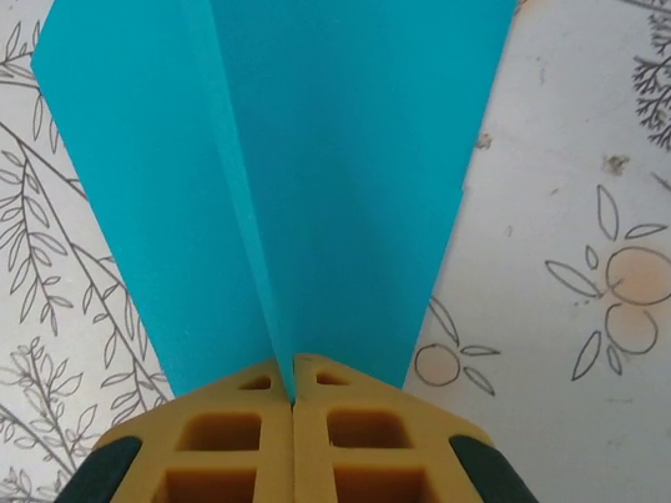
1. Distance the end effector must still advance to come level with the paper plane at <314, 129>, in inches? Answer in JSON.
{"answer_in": 1.1}
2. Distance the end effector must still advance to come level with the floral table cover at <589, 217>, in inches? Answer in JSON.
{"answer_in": 0.6}
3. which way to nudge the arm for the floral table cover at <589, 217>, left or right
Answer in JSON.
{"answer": "right"}
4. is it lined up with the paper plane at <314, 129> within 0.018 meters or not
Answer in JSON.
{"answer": false}
